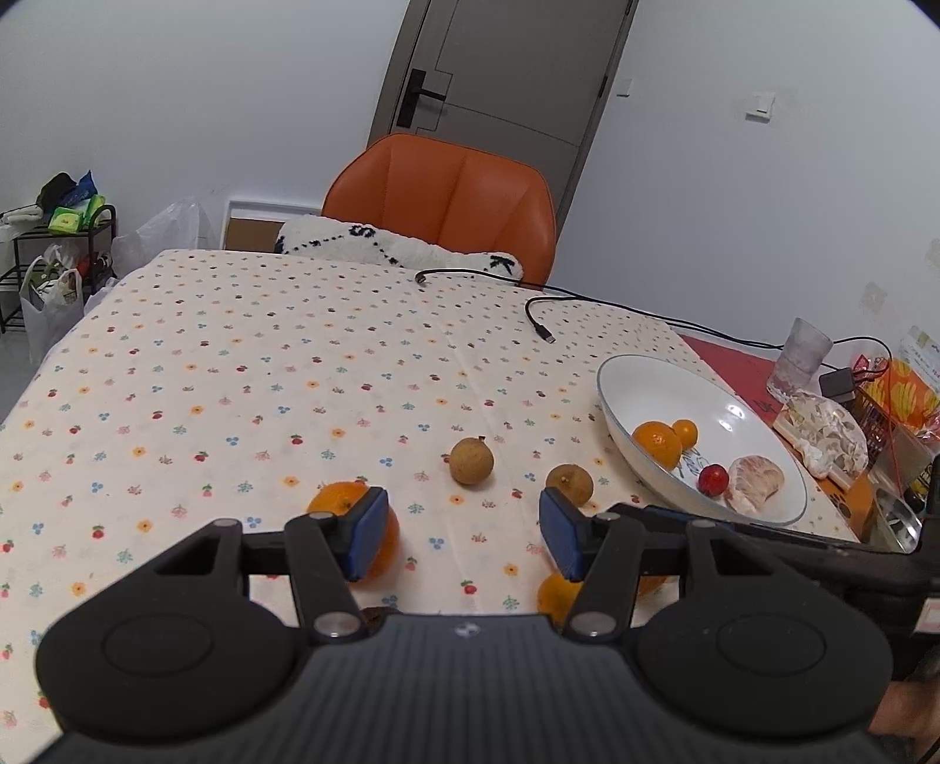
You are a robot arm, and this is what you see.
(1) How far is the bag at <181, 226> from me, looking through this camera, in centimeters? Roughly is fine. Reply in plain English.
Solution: Looking through the camera, the bag at <181, 226> is about 114 centimeters away.
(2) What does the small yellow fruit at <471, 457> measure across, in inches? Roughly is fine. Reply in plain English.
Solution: For the small yellow fruit at <471, 457>, the width is 1 inch.
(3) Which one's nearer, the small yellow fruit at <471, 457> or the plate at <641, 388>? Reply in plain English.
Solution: Looking at the small yellow fruit at <471, 457> and the plate at <641, 388>, the camera sits closer to the small yellow fruit.
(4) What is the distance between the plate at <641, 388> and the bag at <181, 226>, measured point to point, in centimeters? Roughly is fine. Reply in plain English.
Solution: The distance of the plate at <641, 388> from the bag at <181, 226> is about 145 centimeters.
